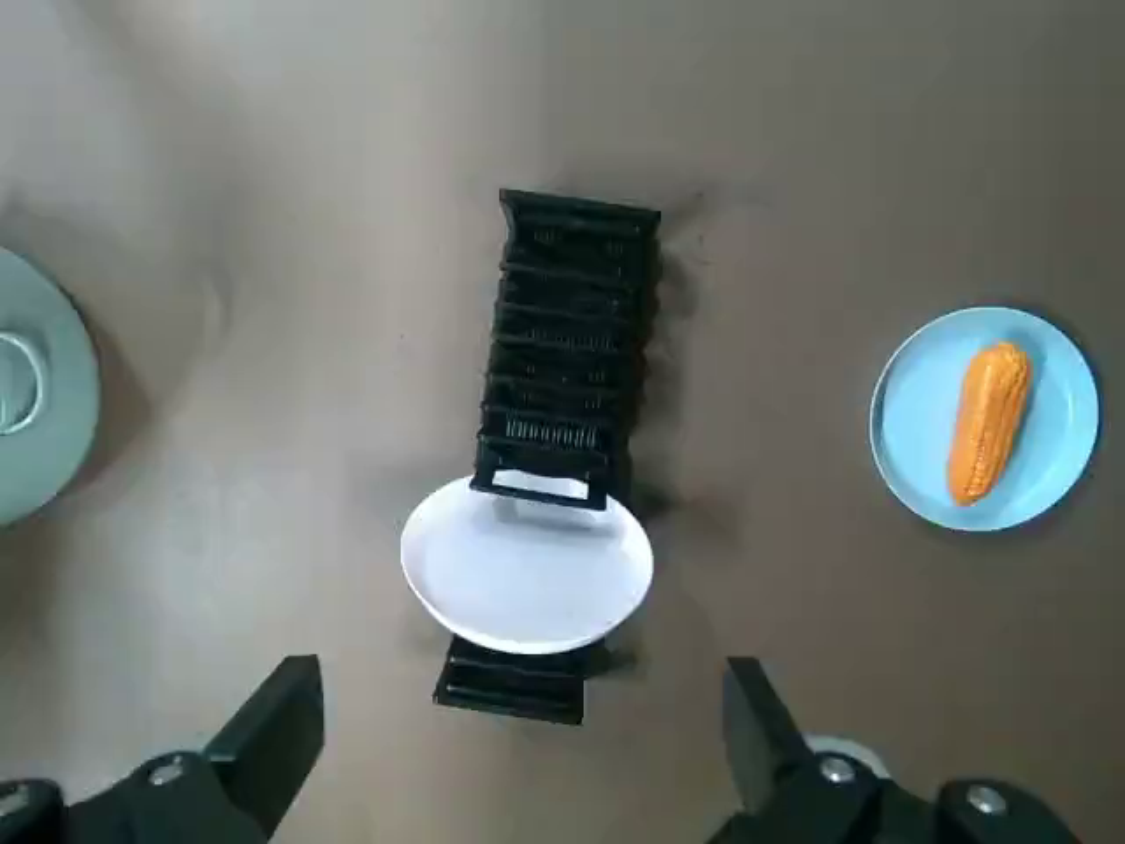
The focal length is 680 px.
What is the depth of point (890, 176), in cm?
55.8
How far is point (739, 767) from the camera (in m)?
0.126
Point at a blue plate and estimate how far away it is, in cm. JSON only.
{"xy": [916, 396], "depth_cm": 57.2}
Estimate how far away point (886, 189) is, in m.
0.559
